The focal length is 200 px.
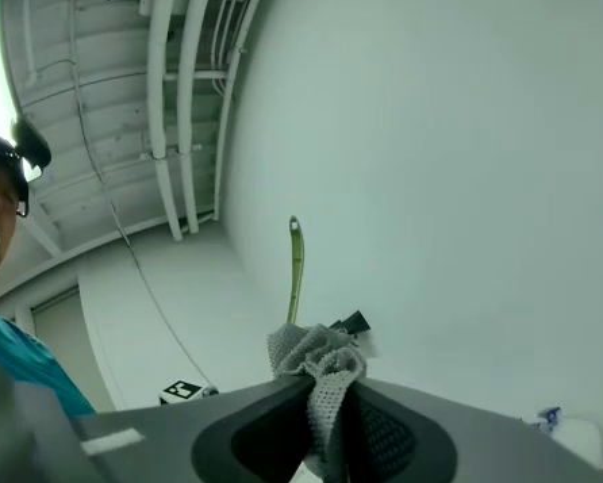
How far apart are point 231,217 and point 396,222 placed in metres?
1.51

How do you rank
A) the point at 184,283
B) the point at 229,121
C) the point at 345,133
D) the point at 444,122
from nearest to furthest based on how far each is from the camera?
the point at 444,122, the point at 345,133, the point at 229,121, the point at 184,283

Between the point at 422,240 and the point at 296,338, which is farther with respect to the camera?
the point at 422,240

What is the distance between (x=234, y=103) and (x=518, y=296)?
168.3 cm

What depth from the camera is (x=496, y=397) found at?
0.35 m

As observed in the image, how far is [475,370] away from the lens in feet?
1.36

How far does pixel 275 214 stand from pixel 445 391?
3.845 ft

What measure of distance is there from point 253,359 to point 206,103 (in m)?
2.08

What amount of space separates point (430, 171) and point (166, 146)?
5.226ft

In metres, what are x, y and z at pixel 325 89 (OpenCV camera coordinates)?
(0.065, -0.539, 0.654)

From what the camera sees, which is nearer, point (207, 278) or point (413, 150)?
point (413, 150)

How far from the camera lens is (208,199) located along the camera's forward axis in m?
2.11

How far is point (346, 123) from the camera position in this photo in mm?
625

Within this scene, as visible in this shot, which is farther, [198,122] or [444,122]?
[198,122]

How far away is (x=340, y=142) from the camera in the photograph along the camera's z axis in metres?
0.67

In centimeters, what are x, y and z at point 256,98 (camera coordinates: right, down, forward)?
(-26.1, -77.3, 102.2)

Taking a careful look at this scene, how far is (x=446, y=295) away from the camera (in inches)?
18.74

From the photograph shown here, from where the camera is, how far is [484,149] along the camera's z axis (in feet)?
1.08

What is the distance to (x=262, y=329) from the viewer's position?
171.5cm

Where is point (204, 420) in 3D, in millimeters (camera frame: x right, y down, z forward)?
(-36, 58, 51)

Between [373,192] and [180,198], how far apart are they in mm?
1945

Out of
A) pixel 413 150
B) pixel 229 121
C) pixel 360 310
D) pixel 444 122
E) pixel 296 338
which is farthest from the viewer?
pixel 229 121

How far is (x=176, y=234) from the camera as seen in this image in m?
1.86
